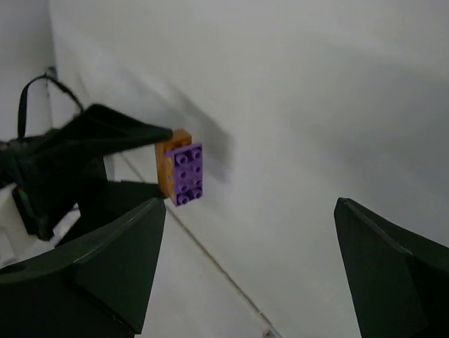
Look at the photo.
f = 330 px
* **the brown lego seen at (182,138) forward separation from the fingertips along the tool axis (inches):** 6
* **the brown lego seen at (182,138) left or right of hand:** left
